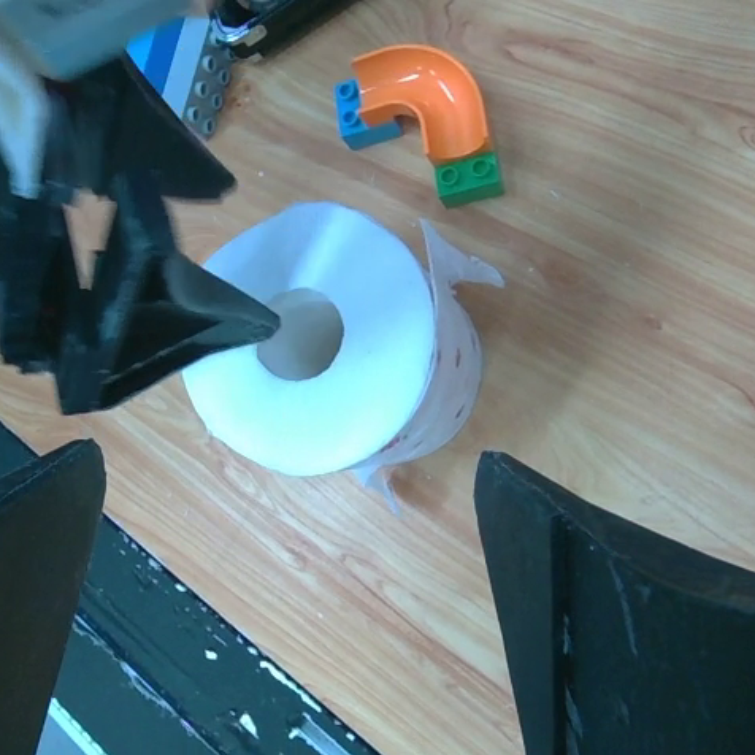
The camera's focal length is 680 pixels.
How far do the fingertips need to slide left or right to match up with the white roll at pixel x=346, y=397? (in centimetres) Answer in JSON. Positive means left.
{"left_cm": -1.8}

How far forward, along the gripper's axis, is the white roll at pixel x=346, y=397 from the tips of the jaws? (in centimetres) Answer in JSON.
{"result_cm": 7.8}

